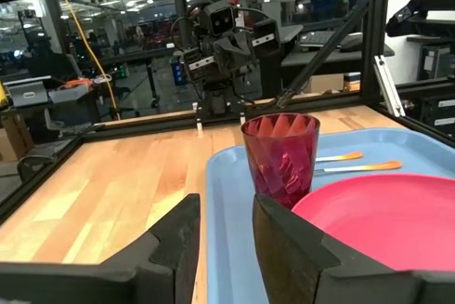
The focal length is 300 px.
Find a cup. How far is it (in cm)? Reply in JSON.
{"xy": [280, 161], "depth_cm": 34.5}
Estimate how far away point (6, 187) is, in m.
2.774
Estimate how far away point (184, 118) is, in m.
0.830
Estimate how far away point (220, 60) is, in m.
0.549
